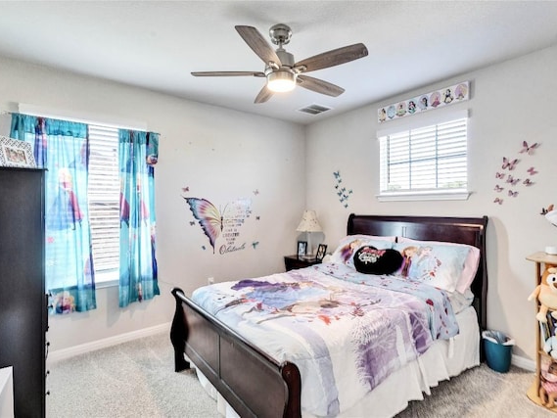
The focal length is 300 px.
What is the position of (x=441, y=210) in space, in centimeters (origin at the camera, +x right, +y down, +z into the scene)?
(170, 2, 305)

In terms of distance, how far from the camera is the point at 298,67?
6.49 ft

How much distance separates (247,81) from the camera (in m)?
3.08

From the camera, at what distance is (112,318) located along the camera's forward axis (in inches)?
124

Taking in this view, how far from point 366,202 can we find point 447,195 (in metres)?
1.02

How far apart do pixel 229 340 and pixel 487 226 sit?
2472mm

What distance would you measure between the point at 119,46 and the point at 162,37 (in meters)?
0.40

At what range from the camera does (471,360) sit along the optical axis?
2.49m

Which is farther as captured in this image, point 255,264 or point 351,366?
point 255,264

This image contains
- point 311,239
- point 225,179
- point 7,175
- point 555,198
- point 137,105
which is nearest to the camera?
point 7,175

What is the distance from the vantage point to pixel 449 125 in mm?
3000

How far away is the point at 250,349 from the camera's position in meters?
1.66

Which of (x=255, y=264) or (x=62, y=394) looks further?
(x=255, y=264)

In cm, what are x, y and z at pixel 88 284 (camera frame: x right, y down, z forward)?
(-181, 72, 296)

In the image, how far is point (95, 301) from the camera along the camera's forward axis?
3.02 metres

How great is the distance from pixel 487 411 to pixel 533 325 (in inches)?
37.0

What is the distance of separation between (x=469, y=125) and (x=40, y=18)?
356 cm

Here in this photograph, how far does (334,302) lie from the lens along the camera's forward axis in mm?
2177

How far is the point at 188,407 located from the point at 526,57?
3841 mm

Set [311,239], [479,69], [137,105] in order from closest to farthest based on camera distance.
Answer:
[479,69], [137,105], [311,239]

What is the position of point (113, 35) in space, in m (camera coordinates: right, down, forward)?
(-1.22, -1.28, 2.29)

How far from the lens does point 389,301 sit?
2170 millimetres
